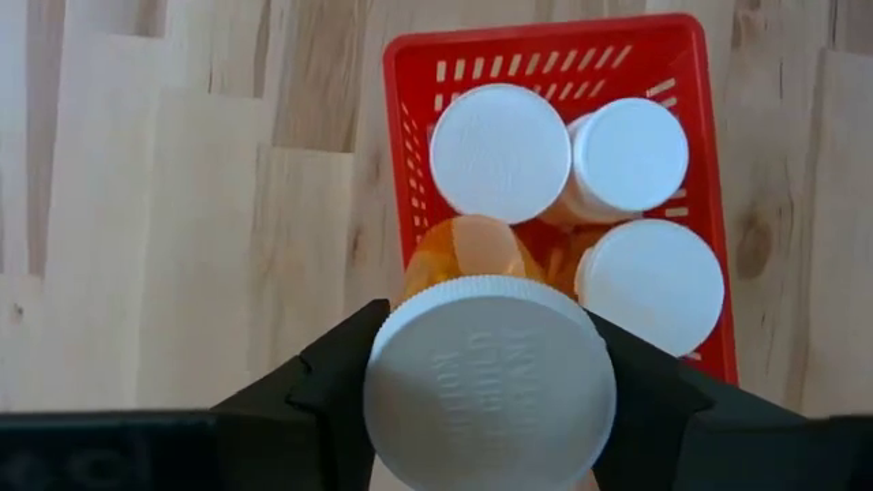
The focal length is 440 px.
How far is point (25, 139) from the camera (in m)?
0.20
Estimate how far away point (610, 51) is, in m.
0.16
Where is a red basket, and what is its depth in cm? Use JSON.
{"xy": [592, 62], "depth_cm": 17.0}
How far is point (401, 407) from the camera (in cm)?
7.5
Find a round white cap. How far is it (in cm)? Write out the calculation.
Position in the image: (649, 280)
Edge pixels: (596, 245), (719, 314)
Span in pixels = √((719 − 596)² + (314 − 245)²) = 141 px
Actual span ≈ 4.5 cm
Depth = focal length × actual span ÷ span in pixels = 440 × 4.5 ÷ 141 = 14.0 cm
